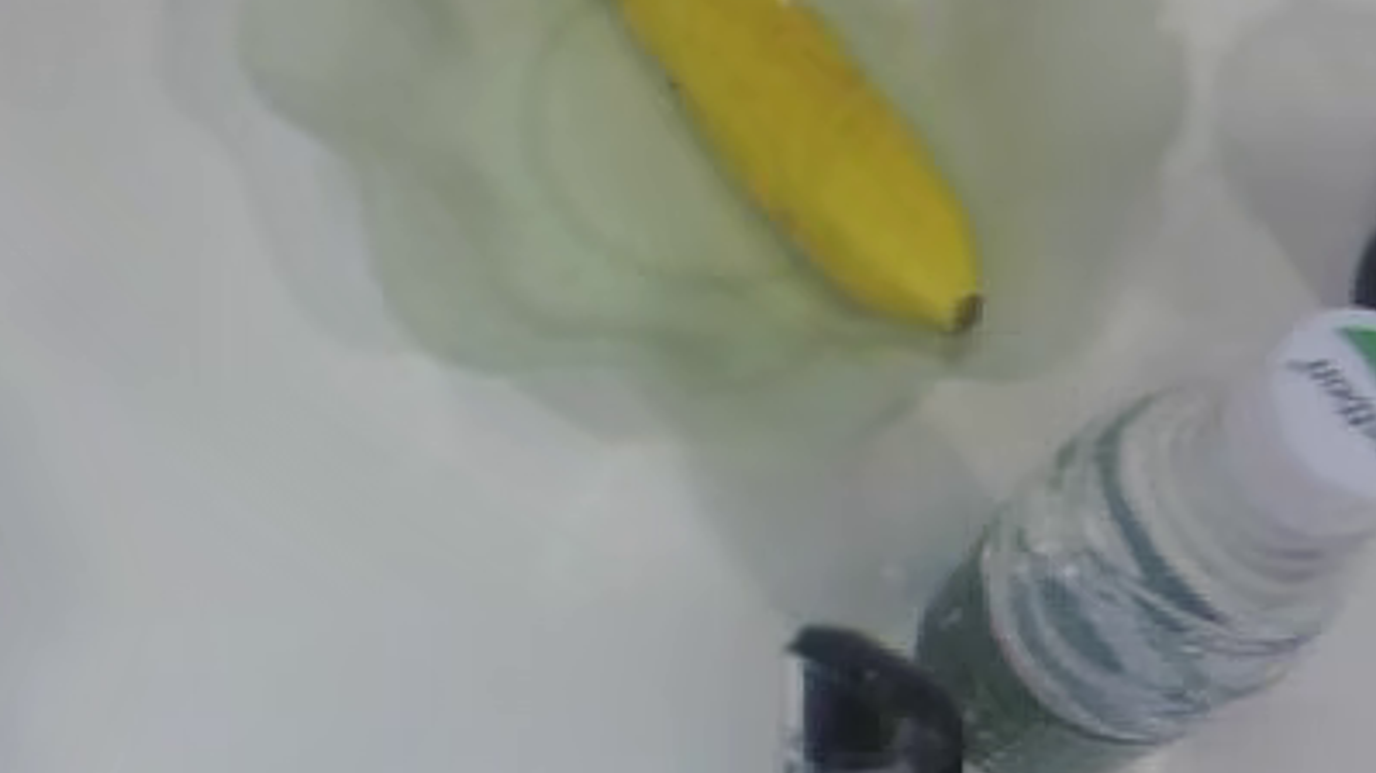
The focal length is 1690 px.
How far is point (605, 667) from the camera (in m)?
0.39
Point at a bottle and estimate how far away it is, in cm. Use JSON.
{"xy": [1174, 560], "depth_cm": 27.7}
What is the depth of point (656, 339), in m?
0.42
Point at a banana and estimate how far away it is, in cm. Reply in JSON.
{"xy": [805, 136], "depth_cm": 40.2}
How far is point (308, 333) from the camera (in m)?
0.40
